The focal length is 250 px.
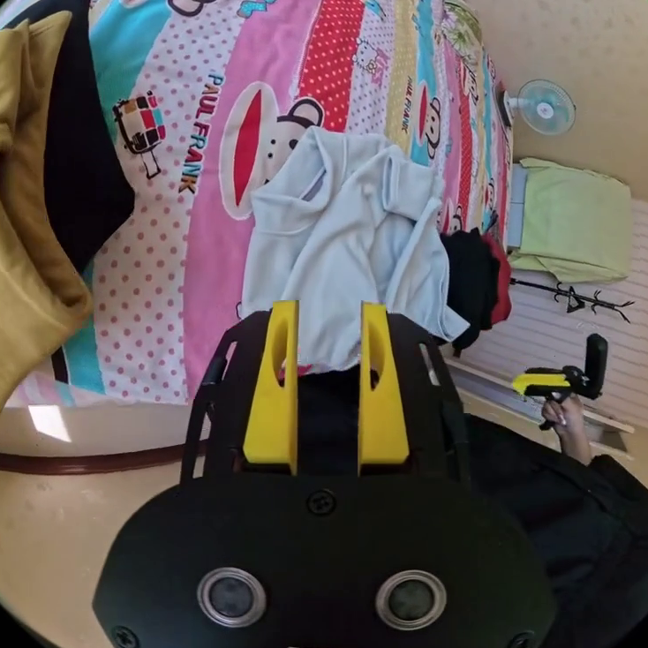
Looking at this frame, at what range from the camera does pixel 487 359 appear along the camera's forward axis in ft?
7.61

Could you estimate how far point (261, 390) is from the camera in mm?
80

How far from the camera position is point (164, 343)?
25.9 centimetres

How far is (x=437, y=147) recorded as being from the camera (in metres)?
0.53

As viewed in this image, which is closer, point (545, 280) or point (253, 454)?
point (253, 454)

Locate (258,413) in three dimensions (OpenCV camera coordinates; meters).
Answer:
(-0.021, 0.028, 0.074)

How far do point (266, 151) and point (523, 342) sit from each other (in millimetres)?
2760

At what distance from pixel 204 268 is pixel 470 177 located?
910 mm

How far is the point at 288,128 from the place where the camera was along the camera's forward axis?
0.28 m

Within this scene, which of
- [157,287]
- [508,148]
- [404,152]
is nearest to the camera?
[157,287]

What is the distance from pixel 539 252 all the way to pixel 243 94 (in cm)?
237.1

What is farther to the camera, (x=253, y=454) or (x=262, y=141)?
(x=262, y=141)

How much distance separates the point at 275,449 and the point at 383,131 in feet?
1.75

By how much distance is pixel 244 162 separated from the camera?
0.868ft

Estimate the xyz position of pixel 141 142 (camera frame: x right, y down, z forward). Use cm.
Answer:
(-19.8, -18.8, 17.8)

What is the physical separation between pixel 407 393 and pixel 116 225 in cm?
24.5

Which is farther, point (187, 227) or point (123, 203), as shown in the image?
point (187, 227)

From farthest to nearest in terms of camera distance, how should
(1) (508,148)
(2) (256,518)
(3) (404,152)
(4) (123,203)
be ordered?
(1) (508,148), (3) (404,152), (4) (123,203), (2) (256,518)

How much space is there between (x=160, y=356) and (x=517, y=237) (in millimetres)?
2496

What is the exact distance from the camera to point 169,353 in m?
0.27

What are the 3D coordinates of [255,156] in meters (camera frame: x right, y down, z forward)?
(-0.090, -0.212, 0.268)

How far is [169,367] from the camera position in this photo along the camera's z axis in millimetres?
269

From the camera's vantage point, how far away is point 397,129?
408mm
